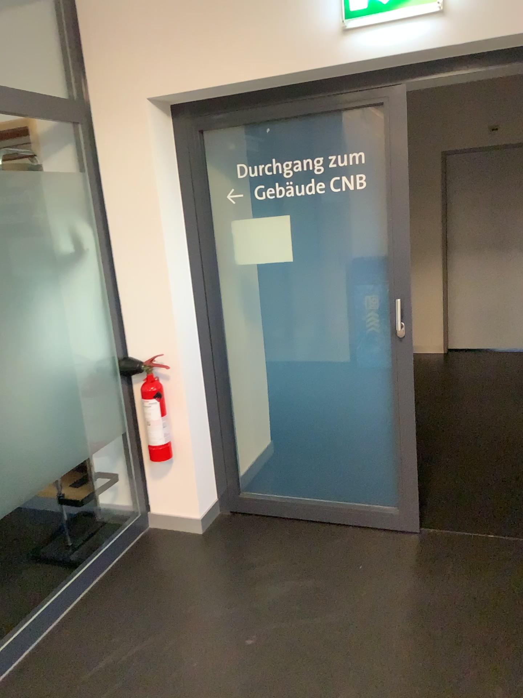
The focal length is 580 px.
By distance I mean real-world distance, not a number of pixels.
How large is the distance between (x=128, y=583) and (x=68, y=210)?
1.70 meters

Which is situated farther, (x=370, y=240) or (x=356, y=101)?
(x=370, y=240)

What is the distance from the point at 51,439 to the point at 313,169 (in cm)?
158

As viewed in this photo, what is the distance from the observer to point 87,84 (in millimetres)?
2555

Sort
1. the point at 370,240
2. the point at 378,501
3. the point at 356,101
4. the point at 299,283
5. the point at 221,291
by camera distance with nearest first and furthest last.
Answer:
the point at 356,101 < the point at 370,240 < the point at 299,283 < the point at 378,501 < the point at 221,291

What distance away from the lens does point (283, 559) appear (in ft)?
8.73

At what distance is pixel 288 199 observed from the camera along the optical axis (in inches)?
103

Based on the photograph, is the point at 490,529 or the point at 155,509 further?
the point at 155,509

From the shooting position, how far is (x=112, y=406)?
294cm

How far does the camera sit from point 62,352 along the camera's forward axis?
252 centimetres

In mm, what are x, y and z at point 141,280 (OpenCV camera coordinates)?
(-551, -281, 2705)

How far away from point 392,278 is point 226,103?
3.45 ft

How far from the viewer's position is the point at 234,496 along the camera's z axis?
10.1 feet

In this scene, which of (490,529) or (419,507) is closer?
(490,529)

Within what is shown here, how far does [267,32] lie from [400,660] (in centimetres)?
234

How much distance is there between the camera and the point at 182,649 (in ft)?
7.04

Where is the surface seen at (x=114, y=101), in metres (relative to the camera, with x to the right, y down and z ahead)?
(-0.63, -1.04, 2.53)

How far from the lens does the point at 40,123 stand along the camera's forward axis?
9.15 feet

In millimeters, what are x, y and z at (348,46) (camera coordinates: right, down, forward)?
(325, -1085, 2145)

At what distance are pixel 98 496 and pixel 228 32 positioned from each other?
234cm

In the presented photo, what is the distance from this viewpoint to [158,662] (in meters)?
2.09

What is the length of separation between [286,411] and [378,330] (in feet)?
2.09

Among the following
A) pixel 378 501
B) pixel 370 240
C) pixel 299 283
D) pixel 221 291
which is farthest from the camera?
pixel 221 291
